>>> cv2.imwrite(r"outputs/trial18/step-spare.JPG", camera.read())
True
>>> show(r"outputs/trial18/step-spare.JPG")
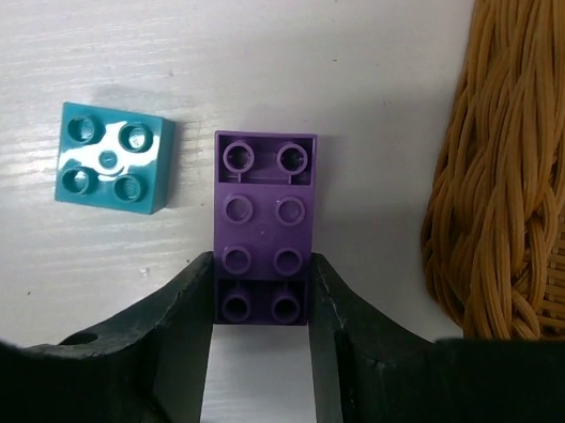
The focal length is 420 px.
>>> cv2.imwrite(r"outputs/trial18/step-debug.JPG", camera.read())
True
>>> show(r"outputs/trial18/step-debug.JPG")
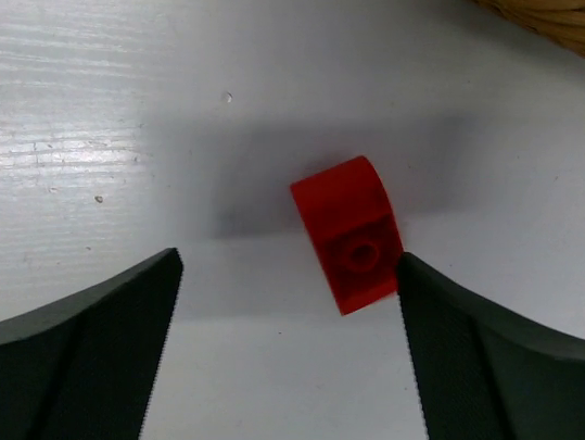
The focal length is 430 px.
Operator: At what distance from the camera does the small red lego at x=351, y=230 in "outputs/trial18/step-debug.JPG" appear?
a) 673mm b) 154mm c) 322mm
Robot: b
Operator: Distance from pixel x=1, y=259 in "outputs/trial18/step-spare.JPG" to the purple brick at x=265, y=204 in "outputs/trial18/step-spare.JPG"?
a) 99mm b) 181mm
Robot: a
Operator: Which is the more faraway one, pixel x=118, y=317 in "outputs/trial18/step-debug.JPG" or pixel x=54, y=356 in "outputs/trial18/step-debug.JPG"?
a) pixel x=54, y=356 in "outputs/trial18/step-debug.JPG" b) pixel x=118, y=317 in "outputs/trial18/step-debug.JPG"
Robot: b
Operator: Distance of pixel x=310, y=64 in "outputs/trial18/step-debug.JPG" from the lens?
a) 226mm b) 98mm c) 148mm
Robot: c
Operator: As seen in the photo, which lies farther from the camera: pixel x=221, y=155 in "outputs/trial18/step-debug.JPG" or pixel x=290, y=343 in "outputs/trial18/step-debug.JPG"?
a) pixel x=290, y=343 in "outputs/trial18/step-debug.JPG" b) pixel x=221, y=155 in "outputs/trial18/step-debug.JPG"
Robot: a
